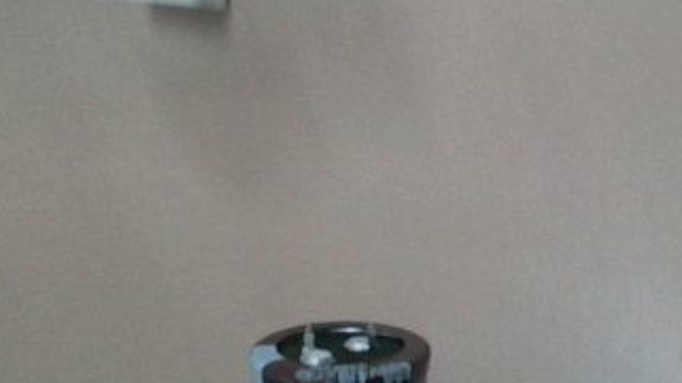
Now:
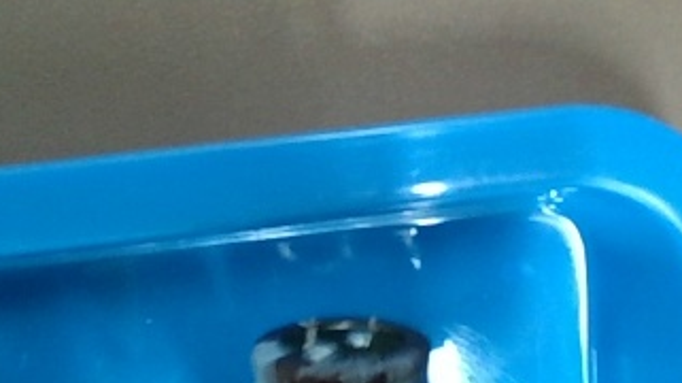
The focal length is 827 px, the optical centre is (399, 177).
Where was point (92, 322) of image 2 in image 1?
out of view
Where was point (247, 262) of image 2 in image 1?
out of view
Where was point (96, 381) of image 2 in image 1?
out of view
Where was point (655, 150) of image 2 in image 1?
out of view
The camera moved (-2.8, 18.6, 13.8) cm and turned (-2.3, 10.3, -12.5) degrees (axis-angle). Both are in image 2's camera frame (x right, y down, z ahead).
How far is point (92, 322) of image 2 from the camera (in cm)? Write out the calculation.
Same point in image 1: out of view, so can't triangulate
Depth ≈ 16.0 cm
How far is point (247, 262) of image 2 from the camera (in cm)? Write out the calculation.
Same point in image 1: out of view, so can't triangulate
Depth ≈ 16.1 cm
